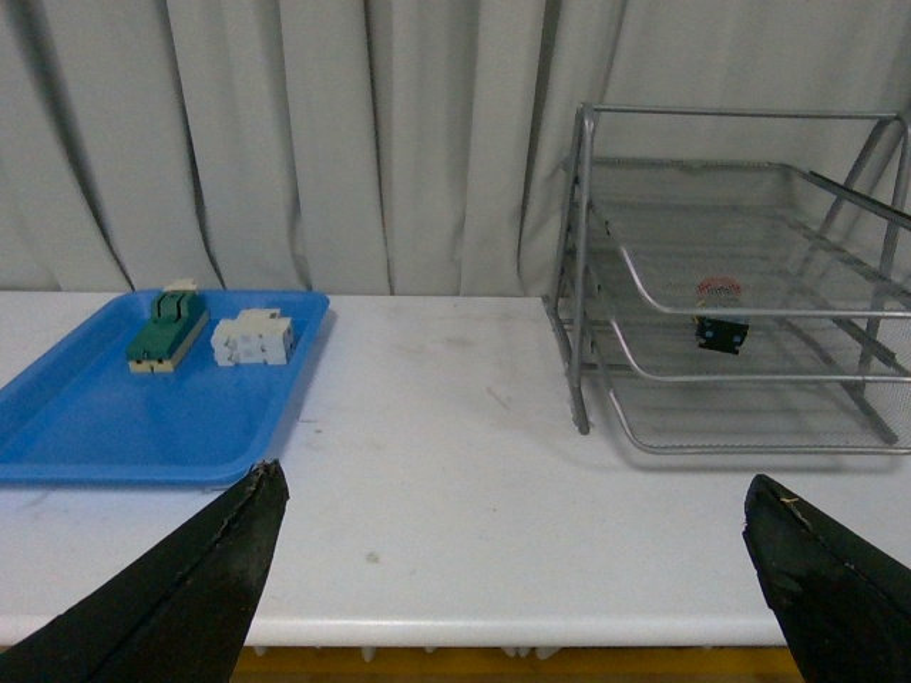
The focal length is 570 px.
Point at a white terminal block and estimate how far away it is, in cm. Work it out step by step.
Location: (258, 335)
Edge pixels: (212, 337), (292, 335)
Apparent size = √((292 - 212)² + (337 - 335)²) = 80 px
Physical size ≈ 8.3 cm
Depth = focal length · physical size / apparent size = 570 · 8.3 / 80 = 59.1 cm
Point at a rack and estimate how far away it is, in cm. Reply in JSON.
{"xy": [766, 337], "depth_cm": 65.8}
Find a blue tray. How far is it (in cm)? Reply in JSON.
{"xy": [83, 420], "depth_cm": 54.2}
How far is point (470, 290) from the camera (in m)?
0.76
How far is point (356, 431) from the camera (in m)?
0.53
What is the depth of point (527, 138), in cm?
63.8
